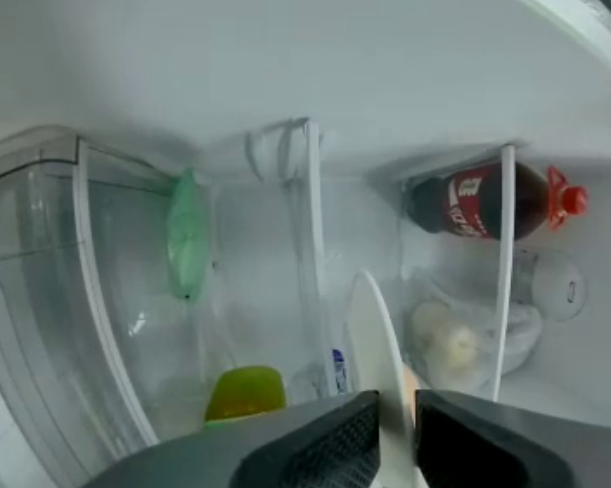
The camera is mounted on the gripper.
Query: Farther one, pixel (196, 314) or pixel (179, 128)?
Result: Pixel (196, 314)
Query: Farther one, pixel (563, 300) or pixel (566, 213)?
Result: Pixel (563, 300)
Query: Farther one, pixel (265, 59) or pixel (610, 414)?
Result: Pixel (610, 414)
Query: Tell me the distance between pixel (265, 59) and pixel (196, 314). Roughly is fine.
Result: ~41 cm
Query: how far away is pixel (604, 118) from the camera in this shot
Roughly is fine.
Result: ~10 cm
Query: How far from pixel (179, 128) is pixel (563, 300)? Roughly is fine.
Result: ~55 cm
